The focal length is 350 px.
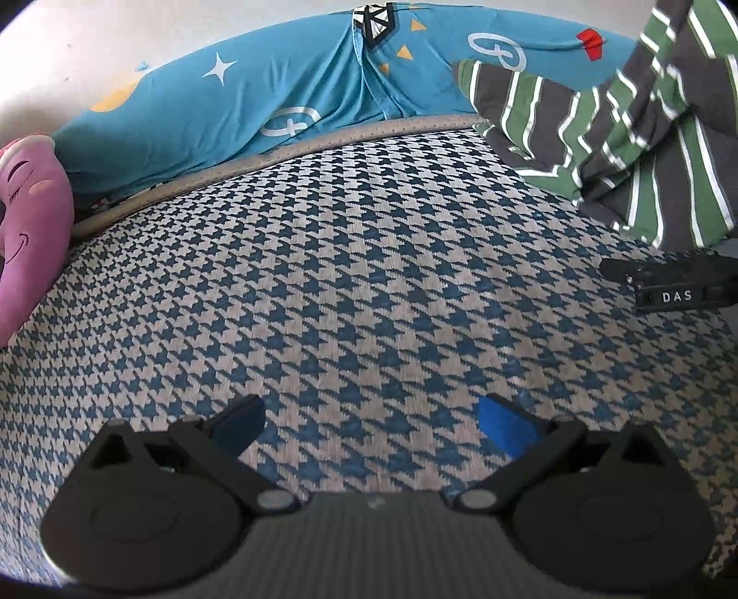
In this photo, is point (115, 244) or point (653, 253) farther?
point (115, 244)

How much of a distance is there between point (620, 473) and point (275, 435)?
17.4 cm

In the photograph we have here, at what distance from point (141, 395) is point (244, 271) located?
13.1 centimetres

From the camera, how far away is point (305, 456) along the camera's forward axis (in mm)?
176

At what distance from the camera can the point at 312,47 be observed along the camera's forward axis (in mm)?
347

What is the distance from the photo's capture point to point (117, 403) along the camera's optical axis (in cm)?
20.4

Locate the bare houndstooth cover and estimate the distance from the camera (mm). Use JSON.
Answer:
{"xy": [369, 276], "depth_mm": 250}

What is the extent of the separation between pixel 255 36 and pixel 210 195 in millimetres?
226

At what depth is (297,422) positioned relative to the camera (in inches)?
7.46

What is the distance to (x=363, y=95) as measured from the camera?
0.40 meters

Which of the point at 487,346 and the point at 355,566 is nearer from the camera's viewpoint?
the point at 355,566

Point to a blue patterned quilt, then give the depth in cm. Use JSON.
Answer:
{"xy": [276, 101], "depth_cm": 36.4}

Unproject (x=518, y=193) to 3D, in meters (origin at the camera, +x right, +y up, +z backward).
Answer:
(0.136, 0.121, -0.295)

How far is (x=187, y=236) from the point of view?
0.31 meters

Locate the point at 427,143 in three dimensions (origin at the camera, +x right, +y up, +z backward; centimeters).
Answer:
(6.1, 21.0, -37.2)

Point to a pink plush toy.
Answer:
(27, 221)

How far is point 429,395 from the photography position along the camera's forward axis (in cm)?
19.0

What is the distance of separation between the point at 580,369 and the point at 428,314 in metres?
0.11

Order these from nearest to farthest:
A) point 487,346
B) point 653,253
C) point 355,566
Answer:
point 355,566, point 487,346, point 653,253

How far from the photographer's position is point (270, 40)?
32.3cm
